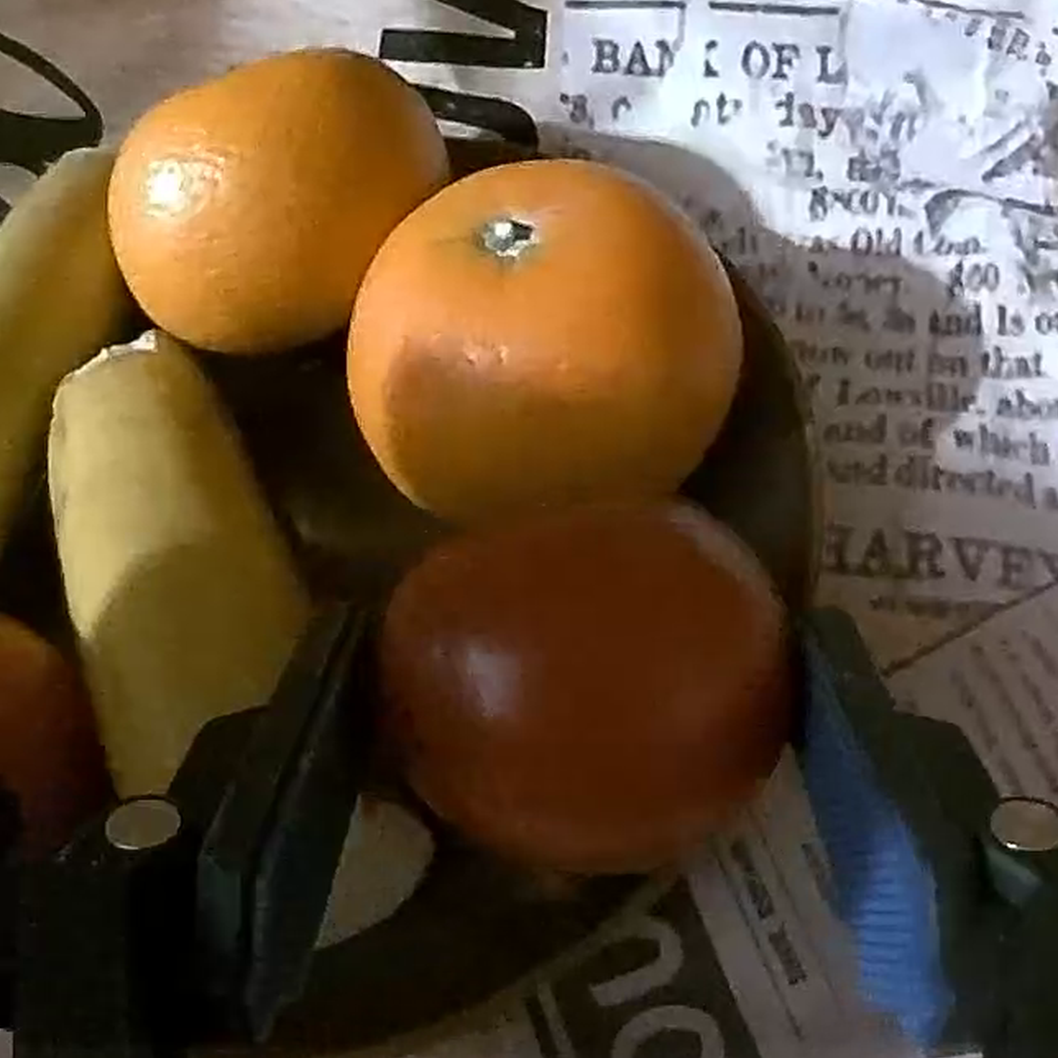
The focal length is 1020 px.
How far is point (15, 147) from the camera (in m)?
0.229
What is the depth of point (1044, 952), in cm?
5.9
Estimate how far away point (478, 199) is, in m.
0.160
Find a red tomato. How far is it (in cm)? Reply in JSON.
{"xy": [584, 679], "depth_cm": 10.0}
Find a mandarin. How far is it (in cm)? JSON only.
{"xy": [547, 331], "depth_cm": 14.4}
